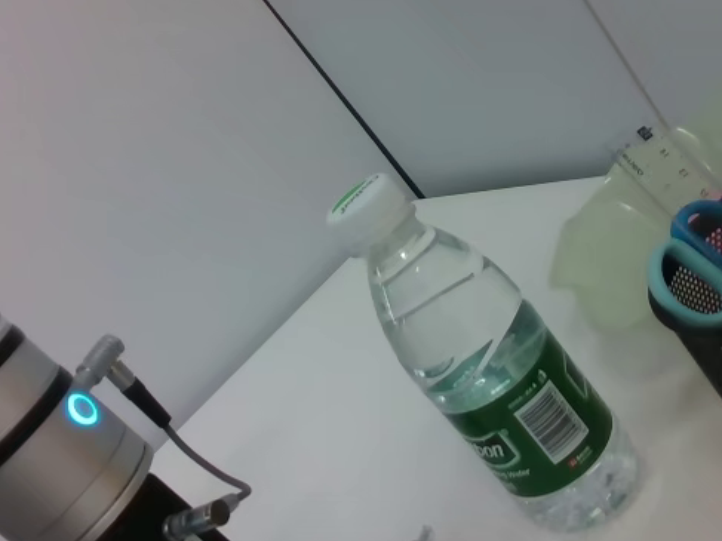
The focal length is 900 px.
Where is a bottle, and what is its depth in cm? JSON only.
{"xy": [466, 335], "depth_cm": 36.0}
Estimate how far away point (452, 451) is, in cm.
51.4
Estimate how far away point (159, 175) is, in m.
0.844
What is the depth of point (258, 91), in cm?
89.1
